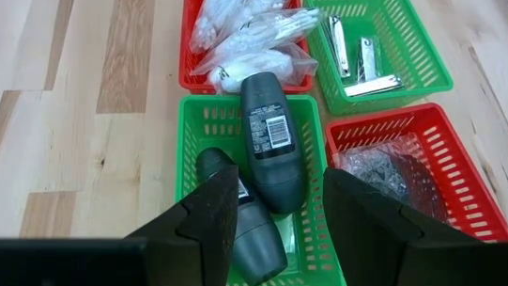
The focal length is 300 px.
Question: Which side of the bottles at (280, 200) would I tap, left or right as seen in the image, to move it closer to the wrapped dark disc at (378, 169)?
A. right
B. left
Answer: B

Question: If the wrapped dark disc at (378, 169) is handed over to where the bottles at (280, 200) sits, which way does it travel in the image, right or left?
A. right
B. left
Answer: B

